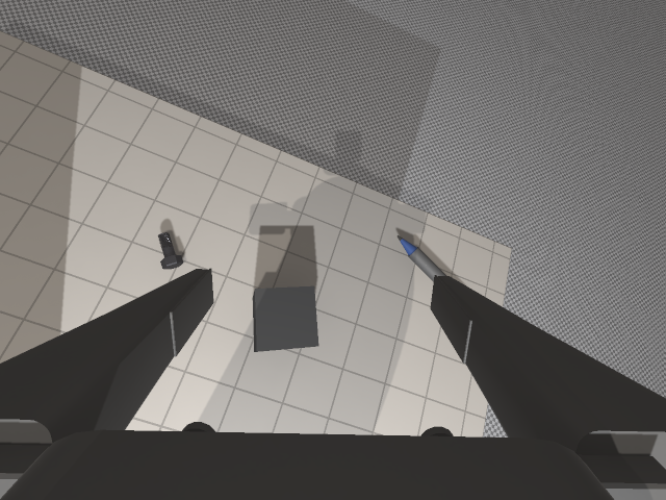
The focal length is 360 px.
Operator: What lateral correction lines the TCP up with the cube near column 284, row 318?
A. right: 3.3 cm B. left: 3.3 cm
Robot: B. left: 3.3 cm
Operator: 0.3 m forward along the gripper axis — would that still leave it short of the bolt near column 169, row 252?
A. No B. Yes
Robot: A. No
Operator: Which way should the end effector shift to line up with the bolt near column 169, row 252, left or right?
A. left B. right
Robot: A. left
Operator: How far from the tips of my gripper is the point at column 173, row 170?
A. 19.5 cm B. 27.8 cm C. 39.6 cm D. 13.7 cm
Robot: B. 27.8 cm
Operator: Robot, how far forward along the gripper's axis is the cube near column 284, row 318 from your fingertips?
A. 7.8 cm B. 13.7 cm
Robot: B. 13.7 cm
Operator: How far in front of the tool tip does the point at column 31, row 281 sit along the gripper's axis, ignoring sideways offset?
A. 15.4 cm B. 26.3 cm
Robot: A. 15.4 cm
